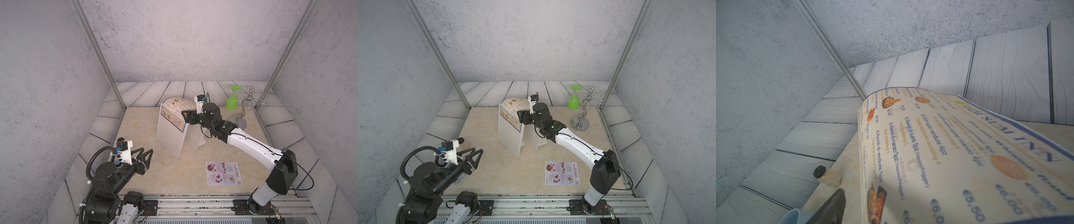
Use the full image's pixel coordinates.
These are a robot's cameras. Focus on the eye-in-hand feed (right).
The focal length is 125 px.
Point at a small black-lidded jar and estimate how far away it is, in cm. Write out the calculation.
Position in the image: (827, 175)
Edges: (815, 169), (840, 183)
Apparent size = √((840 - 815)² + (183 - 169)²) = 29 px
Actual size ≈ 10.3 cm
Distance = focal length × actual size / apparent size = 125 × 10.3 / 29 = 44.4 cm
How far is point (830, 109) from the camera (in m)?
0.61
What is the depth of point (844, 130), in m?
0.66
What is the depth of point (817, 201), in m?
0.09
